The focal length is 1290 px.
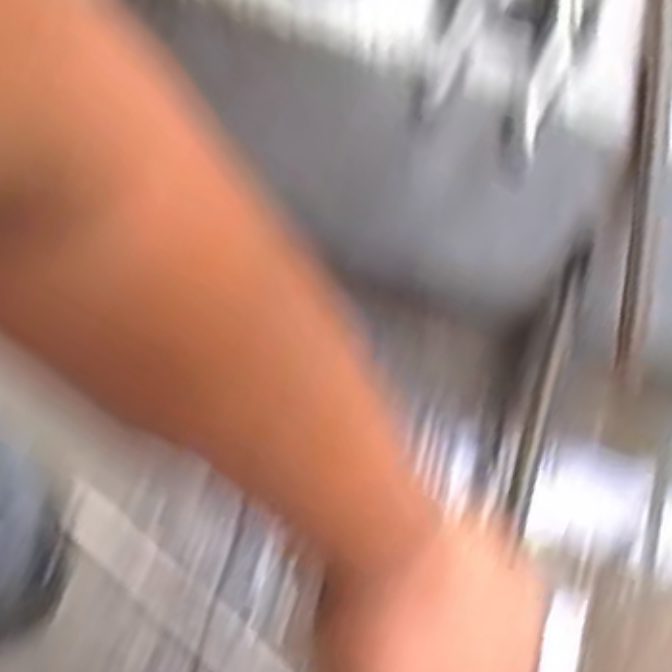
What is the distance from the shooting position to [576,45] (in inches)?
22.50

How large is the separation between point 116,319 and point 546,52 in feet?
0.968

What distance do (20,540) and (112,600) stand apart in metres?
0.060

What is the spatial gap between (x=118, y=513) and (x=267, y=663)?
10.6 cm

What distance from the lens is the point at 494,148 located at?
55.8cm

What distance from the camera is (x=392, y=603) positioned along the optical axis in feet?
1.548

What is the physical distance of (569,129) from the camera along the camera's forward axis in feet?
1.941

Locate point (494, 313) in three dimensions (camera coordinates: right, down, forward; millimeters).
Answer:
(90, -13, 725)

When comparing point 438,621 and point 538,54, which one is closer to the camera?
point 438,621

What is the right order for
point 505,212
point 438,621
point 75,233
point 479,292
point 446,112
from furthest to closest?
point 479,292
point 505,212
point 446,112
point 438,621
point 75,233

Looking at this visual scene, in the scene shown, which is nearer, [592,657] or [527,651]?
[527,651]

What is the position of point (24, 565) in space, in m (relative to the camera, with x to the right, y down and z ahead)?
(-0.146, 0.107, 0.609)

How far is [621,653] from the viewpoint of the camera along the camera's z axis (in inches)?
25.32

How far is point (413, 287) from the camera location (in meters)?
0.729

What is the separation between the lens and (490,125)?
1.823ft

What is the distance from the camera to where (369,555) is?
0.458 m

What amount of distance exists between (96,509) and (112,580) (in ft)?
0.120

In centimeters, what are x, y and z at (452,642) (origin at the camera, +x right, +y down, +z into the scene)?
(4.3, 11.4, 48.1)

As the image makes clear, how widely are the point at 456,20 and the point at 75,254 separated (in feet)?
1.000

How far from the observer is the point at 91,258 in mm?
320

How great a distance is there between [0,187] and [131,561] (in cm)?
39.4

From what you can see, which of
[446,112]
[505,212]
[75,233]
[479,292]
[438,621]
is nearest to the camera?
[75,233]
